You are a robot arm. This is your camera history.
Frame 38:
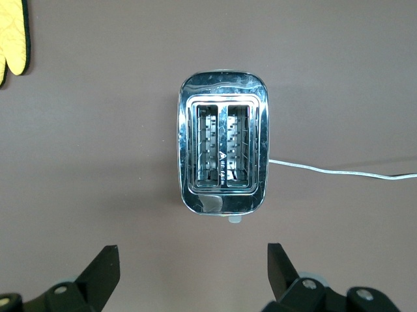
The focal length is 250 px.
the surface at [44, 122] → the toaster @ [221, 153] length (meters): 0.46
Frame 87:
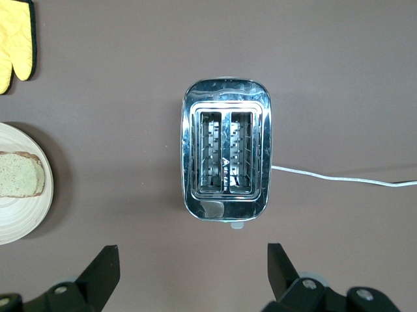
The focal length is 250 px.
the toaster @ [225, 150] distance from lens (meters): 0.43
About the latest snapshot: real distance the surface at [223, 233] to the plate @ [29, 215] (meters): 0.48
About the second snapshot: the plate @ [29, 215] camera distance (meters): 0.62
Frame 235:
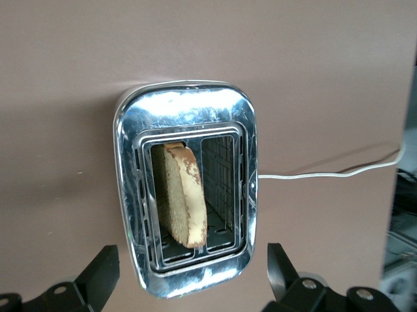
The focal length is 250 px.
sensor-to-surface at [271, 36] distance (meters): 0.44
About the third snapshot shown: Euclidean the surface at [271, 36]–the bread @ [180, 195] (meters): 0.35
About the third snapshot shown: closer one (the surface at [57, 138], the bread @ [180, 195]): bread @ [180, 195]
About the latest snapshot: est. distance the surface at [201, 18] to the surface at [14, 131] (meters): 0.32
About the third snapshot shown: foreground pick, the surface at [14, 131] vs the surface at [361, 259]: surface at [14, 131]
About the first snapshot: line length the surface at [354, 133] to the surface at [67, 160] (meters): 0.69
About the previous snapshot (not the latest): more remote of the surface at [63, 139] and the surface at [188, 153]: surface at [63, 139]
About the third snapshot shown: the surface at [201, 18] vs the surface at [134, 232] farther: surface at [201, 18]
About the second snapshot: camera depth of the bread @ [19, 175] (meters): 0.59
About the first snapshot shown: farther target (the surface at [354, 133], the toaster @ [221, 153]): surface at [354, 133]
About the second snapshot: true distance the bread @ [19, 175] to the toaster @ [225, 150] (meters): 0.51
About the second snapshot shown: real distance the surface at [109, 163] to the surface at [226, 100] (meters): 0.36
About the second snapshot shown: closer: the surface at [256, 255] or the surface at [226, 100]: surface at [226, 100]
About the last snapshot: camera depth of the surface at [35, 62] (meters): 0.34
